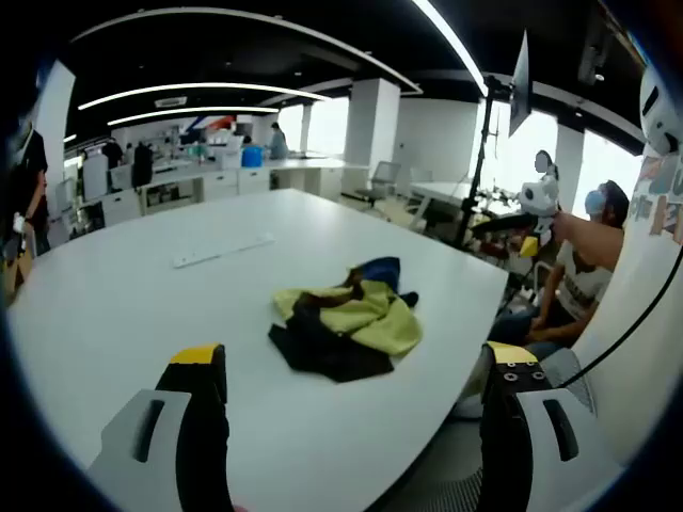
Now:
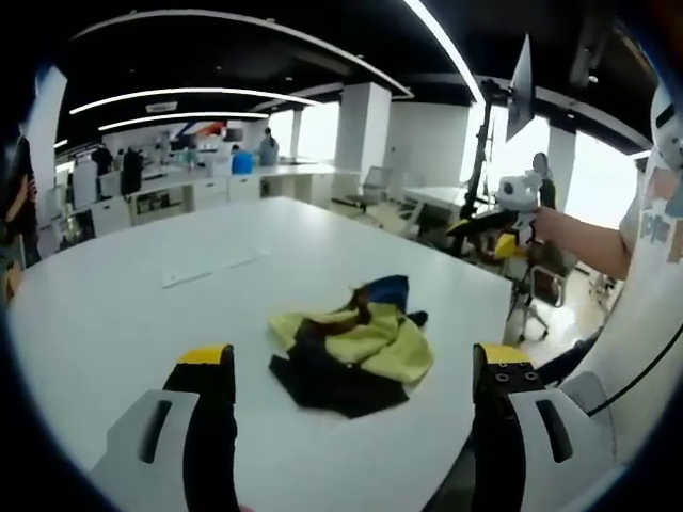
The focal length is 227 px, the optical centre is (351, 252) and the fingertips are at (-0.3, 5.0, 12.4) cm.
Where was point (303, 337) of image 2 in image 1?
[300, 309]
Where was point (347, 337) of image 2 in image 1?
[340, 310]
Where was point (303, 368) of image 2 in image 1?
[299, 336]
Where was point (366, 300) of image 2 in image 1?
[360, 278]
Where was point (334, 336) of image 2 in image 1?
[328, 308]
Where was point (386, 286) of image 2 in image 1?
[380, 266]
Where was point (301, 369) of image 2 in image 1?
[297, 337]
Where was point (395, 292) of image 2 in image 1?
[387, 271]
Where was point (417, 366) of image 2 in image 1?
[405, 340]
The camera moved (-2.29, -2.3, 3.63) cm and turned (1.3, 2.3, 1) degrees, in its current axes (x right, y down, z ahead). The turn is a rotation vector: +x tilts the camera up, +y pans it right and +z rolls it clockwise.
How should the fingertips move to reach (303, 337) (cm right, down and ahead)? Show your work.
In image 1: (300, 309)
Lens distortion: too large to triangulate
Depth by eye ≈ 29.0 cm
Right of the camera ≈ -6.5 cm
Down from the camera ≈ 11.6 cm
Offset = (right, down, depth) - fingertips = (-6.5, 11.6, 29.0) - (-0.3, 5.0, 12.4) = (-6.2, 6.6, 16.6) cm
Would the fingertips close on that exact spot? no
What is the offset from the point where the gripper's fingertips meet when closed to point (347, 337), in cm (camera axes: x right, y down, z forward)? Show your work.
In image 1: (340, 310)
Lens distortion: too large to triangulate
Depth by eye ≈ 31.2 cm
Right of the camera ≈ -0.6 cm
Down from the camera ≈ 12.3 cm
Offset = (right, down, depth) - fingertips = (-0.6, 12.3, 31.2) - (-0.3, 5.0, 12.4) = (-0.3, 7.3, 18.8) cm
Would the fingertips close on that exact spot? no
